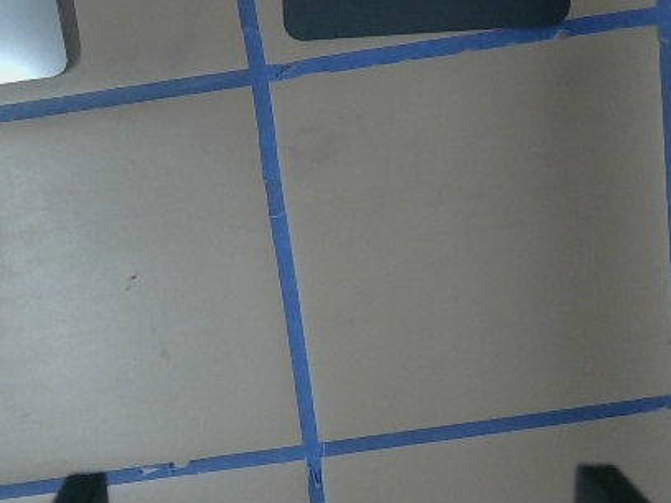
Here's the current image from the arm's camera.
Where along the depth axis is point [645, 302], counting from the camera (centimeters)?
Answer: 49.0 centimeters.
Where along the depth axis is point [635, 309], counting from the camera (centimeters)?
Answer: 49.0 centimeters.
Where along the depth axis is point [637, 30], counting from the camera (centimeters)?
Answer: 45.0 centimeters.
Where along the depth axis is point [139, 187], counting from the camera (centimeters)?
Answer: 45.3 centimeters.
